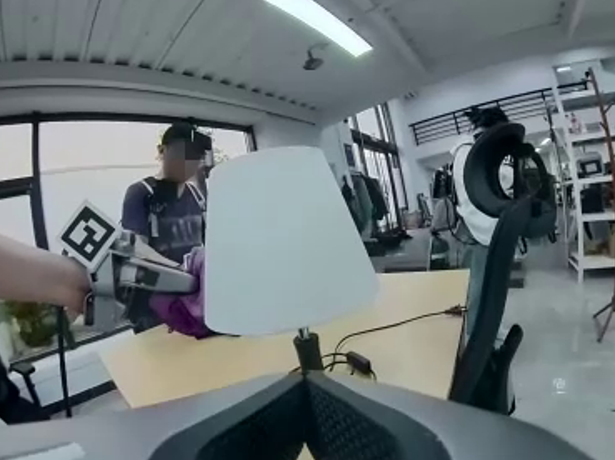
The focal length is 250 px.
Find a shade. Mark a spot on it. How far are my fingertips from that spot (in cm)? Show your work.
Where the fingertips would meet: at (288, 365), depth ≈ 10.7 cm
Shade: at (284, 240), depth ≈ 22.1 cm
Ahead = object depth − fingertip depth = 22.1 − 10.7 = 11.4 cm
Right of the fingertips ≈ -1.1 cm
Down from the fingertips ≈ -5.9 cm
Total distance = √(ahead² + right² + down²) = √(11.4² + (-1.1)² + (-5.9)²) = 12.9 cm
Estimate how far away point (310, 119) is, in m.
3.825
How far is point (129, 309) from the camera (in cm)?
30.2
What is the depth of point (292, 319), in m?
0.206
